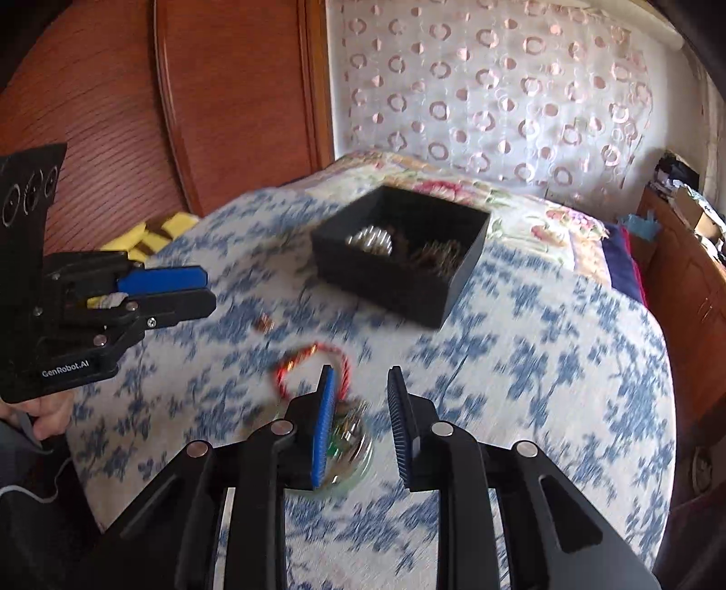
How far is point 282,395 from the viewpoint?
18.6 cm

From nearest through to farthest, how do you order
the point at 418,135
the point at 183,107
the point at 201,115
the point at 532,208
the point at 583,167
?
the point at 183,107
the point at 201,115
the point at 532,208
the point at 583,167
the point at 418,135

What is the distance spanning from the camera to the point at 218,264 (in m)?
0.305

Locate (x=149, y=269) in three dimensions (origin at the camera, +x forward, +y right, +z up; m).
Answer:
(0.134, -0.129, 0.023)

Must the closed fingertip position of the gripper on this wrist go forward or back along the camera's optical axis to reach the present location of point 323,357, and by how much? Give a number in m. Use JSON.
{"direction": "forward", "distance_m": 0.080}

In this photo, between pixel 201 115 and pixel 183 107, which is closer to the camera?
pixel 183 107

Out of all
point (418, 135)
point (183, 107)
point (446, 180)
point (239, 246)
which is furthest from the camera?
point (418, 135)

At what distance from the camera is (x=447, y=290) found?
18.5cm

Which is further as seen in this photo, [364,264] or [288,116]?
[288,116]

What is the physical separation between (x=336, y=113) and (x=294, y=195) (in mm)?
2064

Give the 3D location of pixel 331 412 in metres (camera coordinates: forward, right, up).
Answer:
(0.098, -0.011, -0.039)

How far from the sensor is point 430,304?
20.3 centimetres

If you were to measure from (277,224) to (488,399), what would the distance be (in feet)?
1.078

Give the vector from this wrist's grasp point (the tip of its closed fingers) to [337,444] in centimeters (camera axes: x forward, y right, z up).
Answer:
(2.6, -1.6, -4.7)

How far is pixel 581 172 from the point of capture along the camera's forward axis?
1296 millimetres

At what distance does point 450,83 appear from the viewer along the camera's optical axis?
1377 millimetres

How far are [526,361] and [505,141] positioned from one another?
1942 millimetres

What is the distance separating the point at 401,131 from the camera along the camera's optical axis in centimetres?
180.8

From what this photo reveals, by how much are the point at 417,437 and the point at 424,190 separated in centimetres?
118.2

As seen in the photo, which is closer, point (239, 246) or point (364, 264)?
point (364, 264)

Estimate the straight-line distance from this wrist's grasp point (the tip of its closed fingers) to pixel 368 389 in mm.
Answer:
63

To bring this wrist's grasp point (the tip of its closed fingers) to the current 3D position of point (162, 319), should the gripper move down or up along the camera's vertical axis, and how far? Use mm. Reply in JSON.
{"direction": "up", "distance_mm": 30}

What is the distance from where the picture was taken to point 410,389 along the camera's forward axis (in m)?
0.187

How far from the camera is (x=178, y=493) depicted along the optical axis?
1.97 inches

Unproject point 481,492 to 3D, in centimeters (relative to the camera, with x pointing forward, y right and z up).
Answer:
(5.2, 2.9, -4.5)

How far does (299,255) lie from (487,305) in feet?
0.665

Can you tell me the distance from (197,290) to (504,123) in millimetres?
2048
